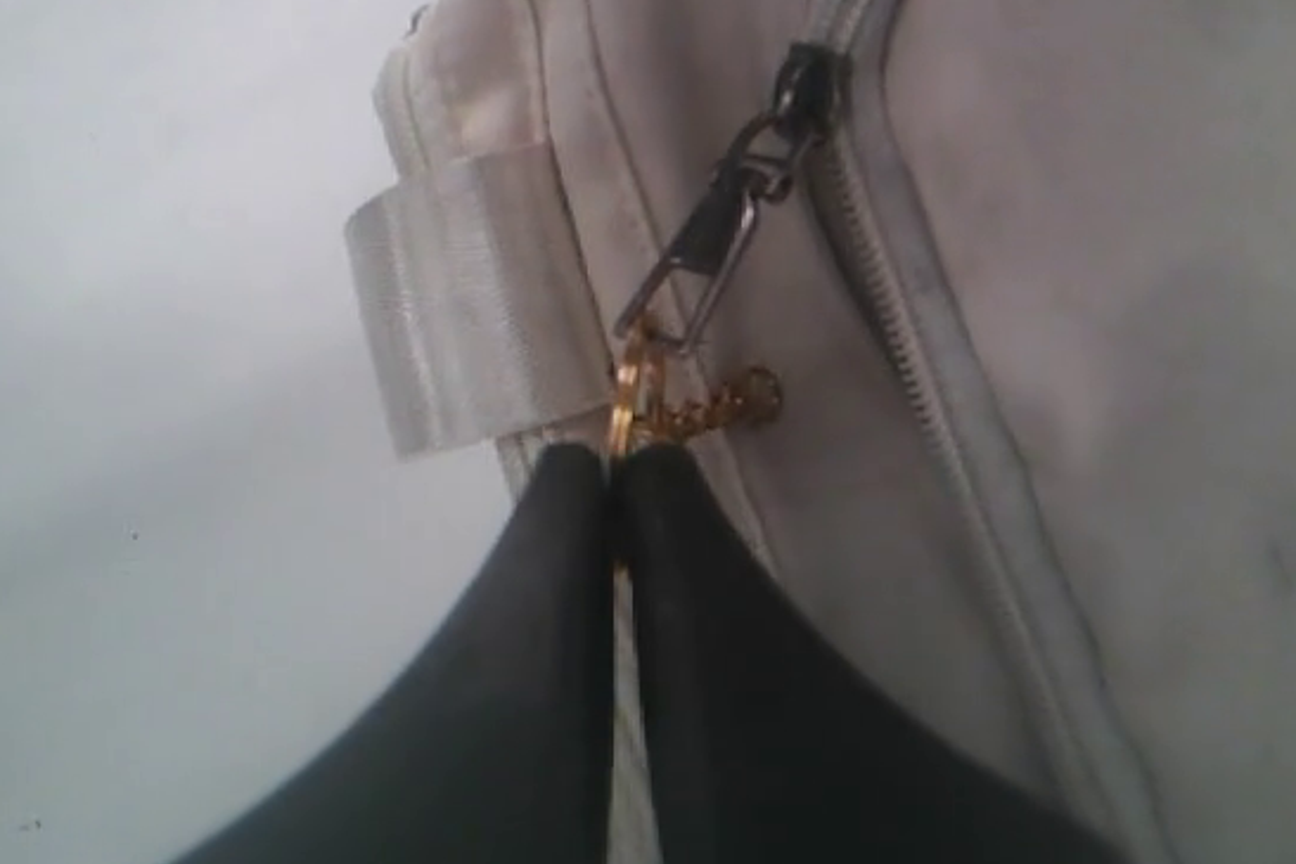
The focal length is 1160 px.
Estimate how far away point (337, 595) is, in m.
0.304
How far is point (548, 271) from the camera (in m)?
0.165
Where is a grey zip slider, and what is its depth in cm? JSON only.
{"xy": [809, 74], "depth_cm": 17.2}
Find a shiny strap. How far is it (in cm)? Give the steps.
Pixel: (486, 342)
Edges: (442, 166), (509, 433)
Apparent size = √((509 - 442)² + (433 - 166)²) = 275 px
True size ≈ 3.9 cm
Depth = focal length · true size / apparent size = 1160 · 3.9 / 275 = 16.5 cm
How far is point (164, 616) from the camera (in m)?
0.315
